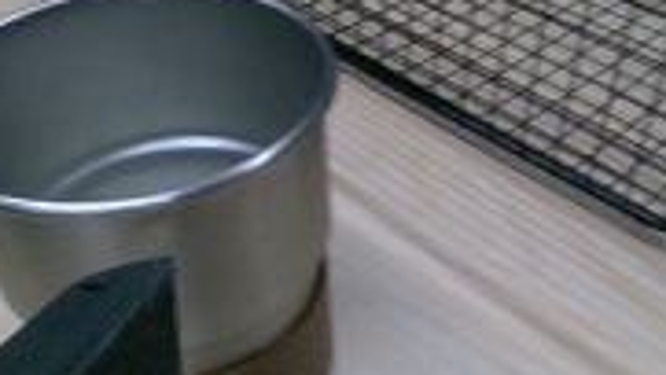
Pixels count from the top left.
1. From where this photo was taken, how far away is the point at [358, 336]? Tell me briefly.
21.4 cm, roughly.
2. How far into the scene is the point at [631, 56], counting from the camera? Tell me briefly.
Depth: 31.3 cm.
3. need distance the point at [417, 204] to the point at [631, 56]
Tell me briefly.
I'd say 12.4 cm.
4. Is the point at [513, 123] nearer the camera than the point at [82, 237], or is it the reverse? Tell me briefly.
It looks like the point at [82, 237] is nearer.
